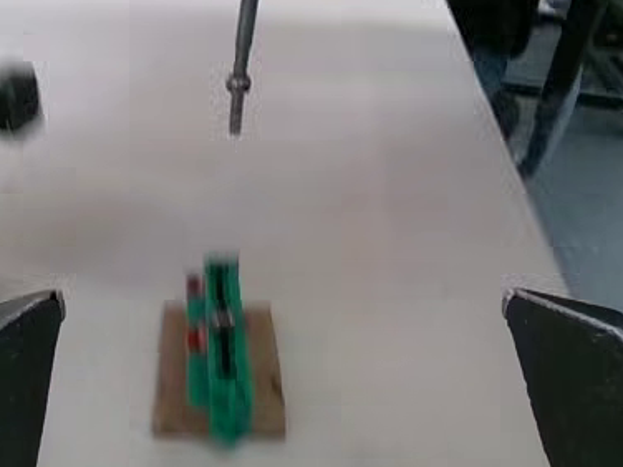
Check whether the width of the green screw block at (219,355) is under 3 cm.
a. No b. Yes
b.
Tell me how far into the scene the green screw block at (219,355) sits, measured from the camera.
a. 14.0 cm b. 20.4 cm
a.
